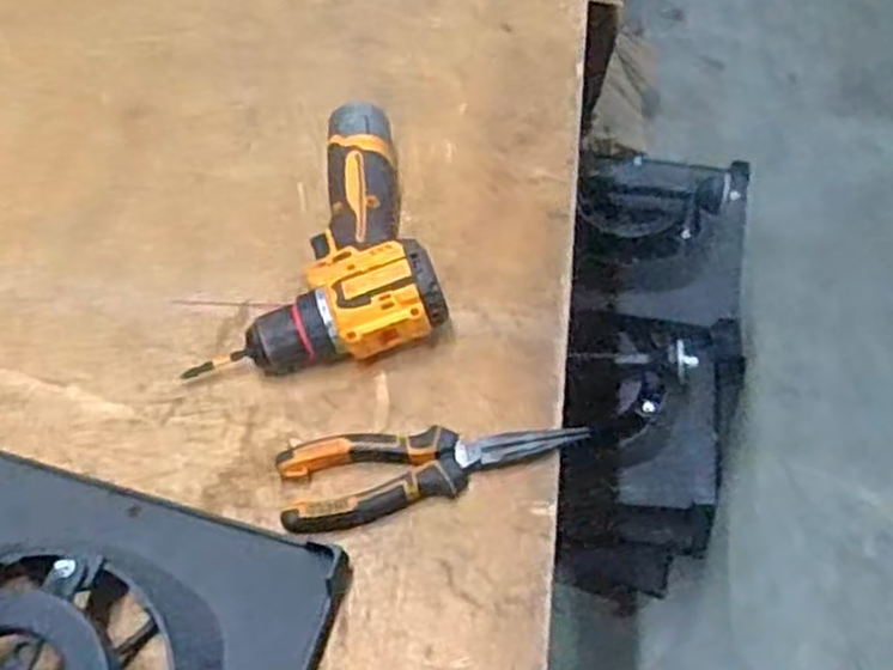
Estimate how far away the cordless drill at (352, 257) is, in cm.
70.0
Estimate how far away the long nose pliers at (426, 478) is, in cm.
63.1
